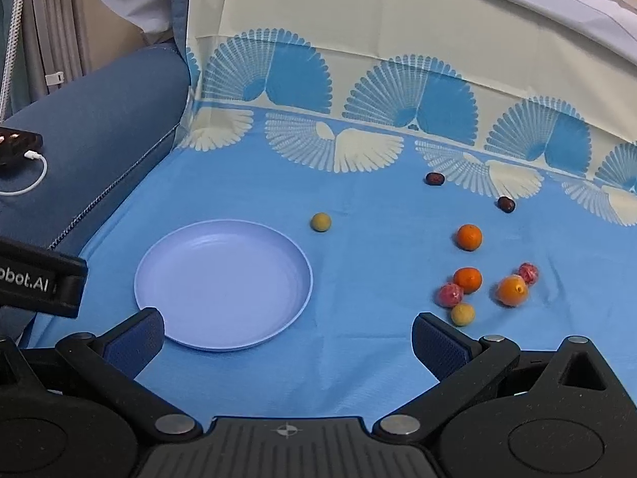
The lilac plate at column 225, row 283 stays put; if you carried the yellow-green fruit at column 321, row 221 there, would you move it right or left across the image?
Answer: Left.
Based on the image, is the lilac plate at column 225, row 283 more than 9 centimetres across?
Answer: Yes.
